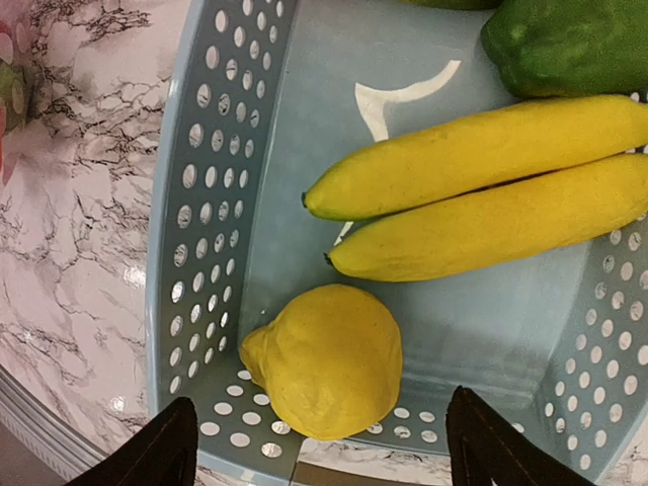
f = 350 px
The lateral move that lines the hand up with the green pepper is 9.7 centimeters to the right.
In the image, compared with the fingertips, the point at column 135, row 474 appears lower.
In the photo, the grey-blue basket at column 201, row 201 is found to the left of the gripper.
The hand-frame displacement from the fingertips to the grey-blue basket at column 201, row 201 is 4.5 centimeters to the left, 4.4 centimeters up and 6.3 centimeters forward.
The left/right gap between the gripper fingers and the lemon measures 0.2 centimeters to the right.
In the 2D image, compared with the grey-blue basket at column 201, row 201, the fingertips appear lower.
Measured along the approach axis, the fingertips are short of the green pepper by 5.8 centimeters.
